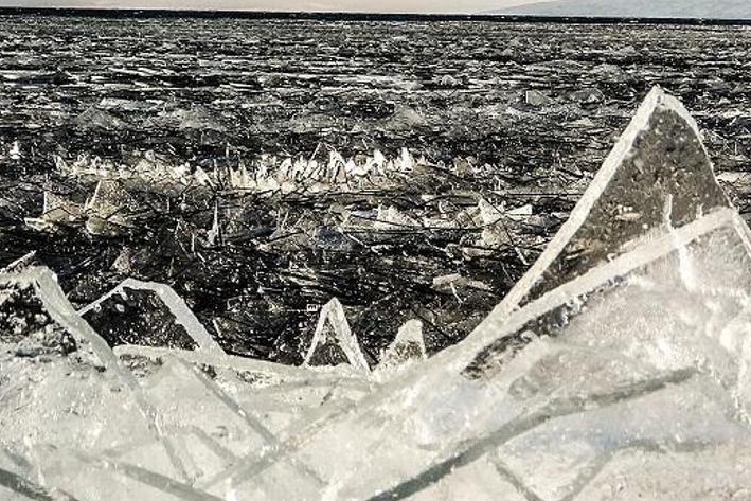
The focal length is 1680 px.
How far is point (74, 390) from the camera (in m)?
1.80
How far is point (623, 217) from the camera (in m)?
1.78
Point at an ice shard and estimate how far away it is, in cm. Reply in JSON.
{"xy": [628, 199], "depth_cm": 178.7}
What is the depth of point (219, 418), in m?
1.81
